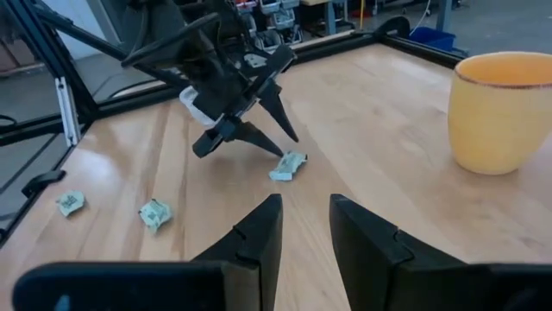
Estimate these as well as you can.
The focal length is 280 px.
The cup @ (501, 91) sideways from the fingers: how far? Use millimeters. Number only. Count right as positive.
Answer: 173
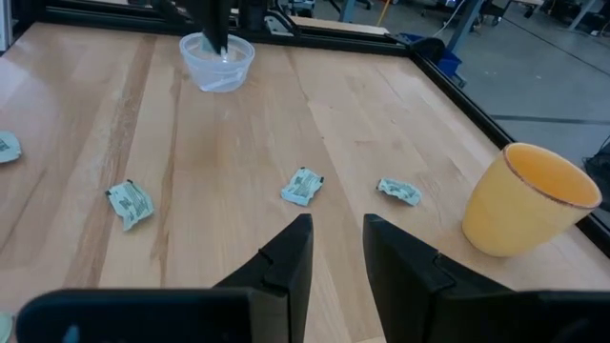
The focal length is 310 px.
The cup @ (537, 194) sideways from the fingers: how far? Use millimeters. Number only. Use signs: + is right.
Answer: 186
